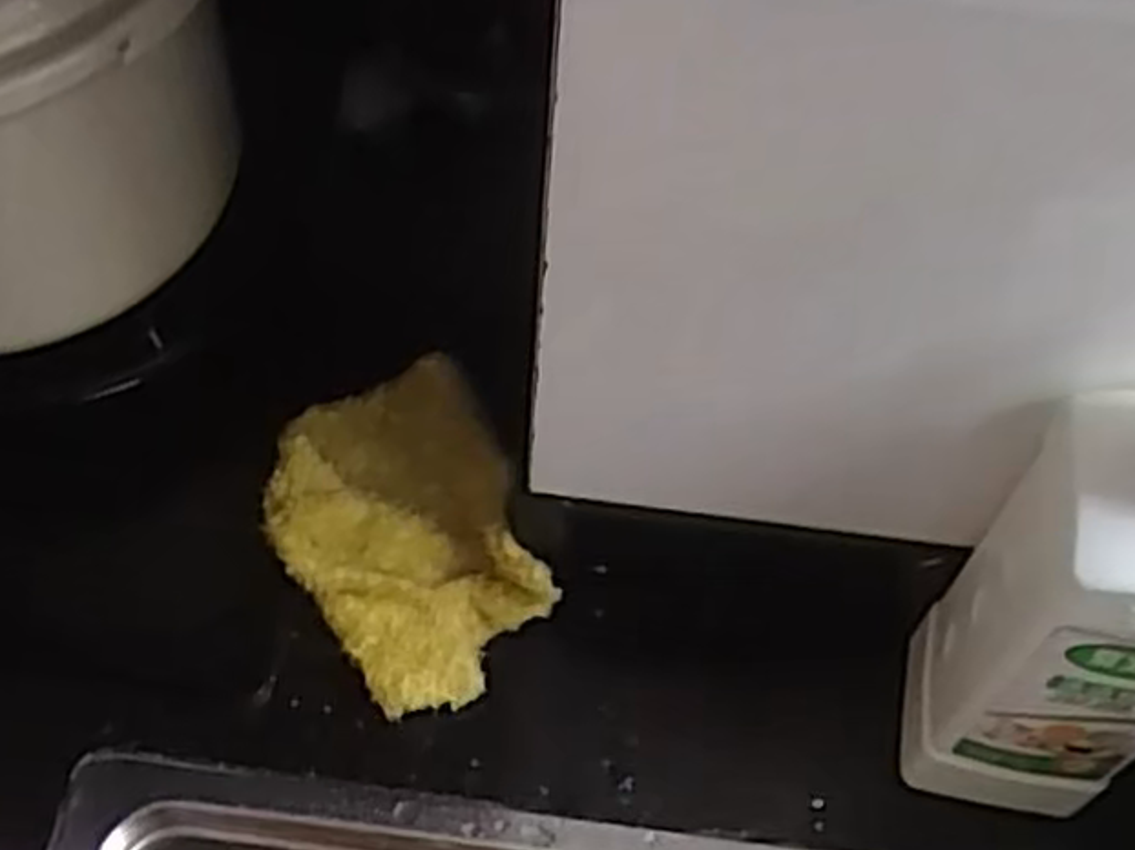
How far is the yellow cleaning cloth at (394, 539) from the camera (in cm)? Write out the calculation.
Edges: (320, 404), (469, 704)
Physical span ≈ 15.7 cm
Apparent span = √((469 − 320)² + (704 − 404)²) = 335 px
Focal length ≈ 1290 px
Depth = focal length × physical span ÷ apparent span = 1290 × 15.7 ÷ 335 = 60.5 cm
